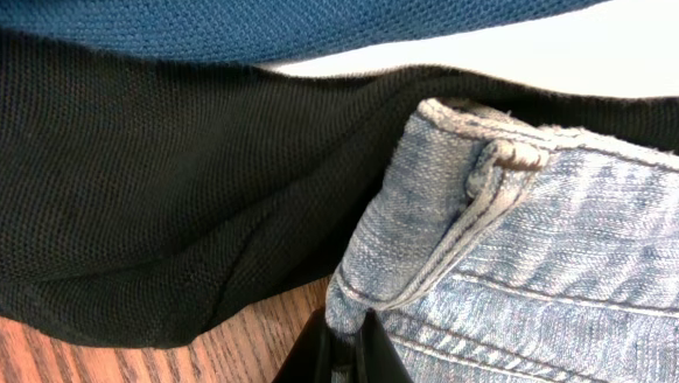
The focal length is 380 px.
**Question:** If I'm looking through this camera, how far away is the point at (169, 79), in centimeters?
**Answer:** 6.9 cm.

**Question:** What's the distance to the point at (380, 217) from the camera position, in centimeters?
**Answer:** 7.7 cm.

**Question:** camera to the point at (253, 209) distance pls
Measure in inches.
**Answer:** 2.9 in.

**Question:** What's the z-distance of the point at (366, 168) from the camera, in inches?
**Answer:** 3.0 in.

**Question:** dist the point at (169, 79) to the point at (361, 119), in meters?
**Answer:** 0.036 m.

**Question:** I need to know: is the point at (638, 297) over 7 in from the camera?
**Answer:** No.

